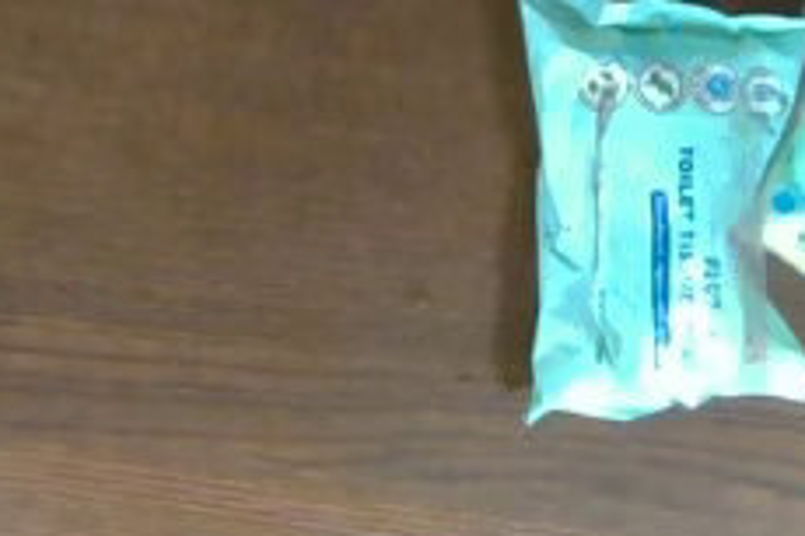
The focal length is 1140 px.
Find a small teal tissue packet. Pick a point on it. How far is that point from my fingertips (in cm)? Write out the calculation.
Where the fingertips would meet: pixel (394, 532), depth ≈ 9.5 cm
Small teal tissue packet: pixel (663, 75), depth ≈ 30.5 cm
Ahead = object depth - fingertip depth = 30.5 - 9.5 = 21.0 cm
Right of the fingertips ≈ 7.0 cm
Down from the fingertips ≈ -4.8 cm
Straight-line distance = √(ahead² + right² + down²) = √(21.0² + 7.0² + (-4.8)²) = 22.7 cm
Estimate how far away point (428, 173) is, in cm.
33.1
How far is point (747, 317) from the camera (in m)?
0.31
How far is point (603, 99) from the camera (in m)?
0.31
